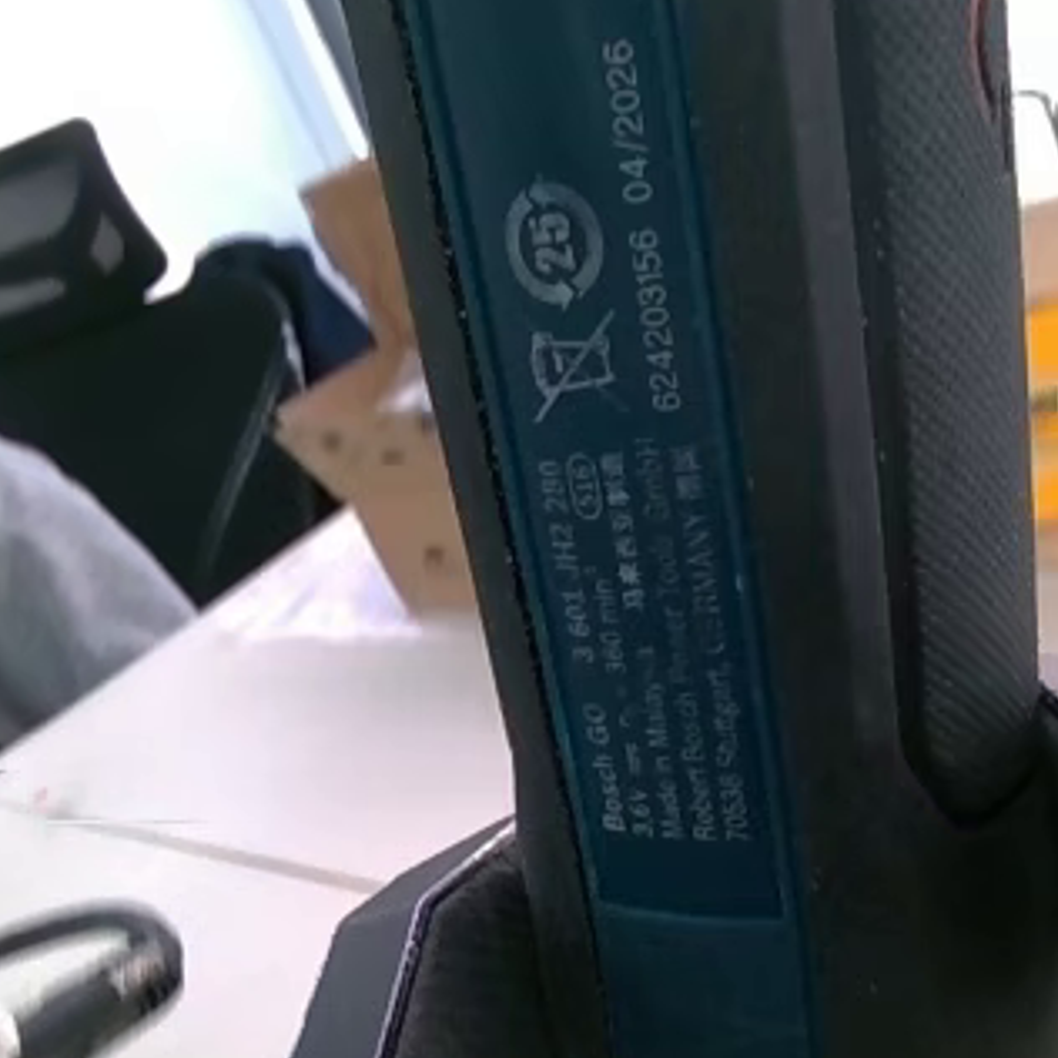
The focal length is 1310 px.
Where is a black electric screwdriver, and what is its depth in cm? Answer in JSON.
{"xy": [701, 182], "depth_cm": 6.0}
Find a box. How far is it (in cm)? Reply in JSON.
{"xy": [359, 430], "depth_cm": 59.6}
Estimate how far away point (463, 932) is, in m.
0.08
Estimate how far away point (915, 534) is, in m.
0.07
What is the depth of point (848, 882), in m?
0.07
